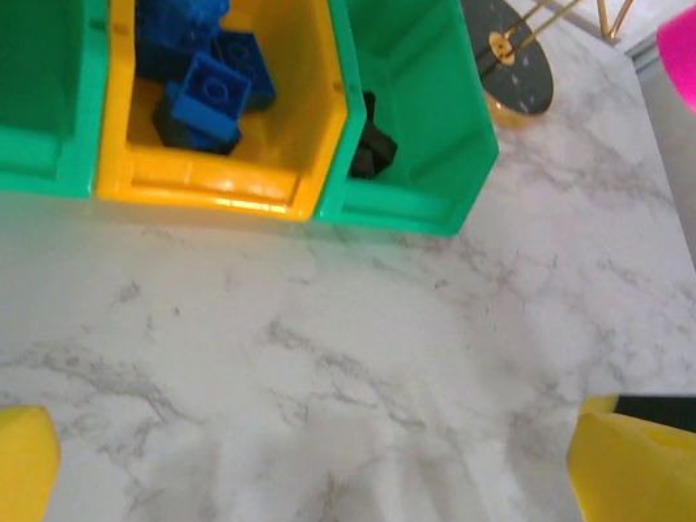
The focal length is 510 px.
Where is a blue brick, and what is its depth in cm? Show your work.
Pixel: (235, 50)
Endpoints: (227, 31), (266, 108)
Size in pixels = sqrt((266 - 227)**2 + (108 - 31)**2) = 86 px
Physical size ~ 5.2 cm
Depth = focal length * physical size / size in pixels = 510 * 5.2 / 86 = 30.8 cm
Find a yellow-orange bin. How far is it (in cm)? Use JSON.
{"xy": [273, 175], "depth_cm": 28.0}
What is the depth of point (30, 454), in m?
0.088
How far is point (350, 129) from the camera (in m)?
0.279
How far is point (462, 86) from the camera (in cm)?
35.2
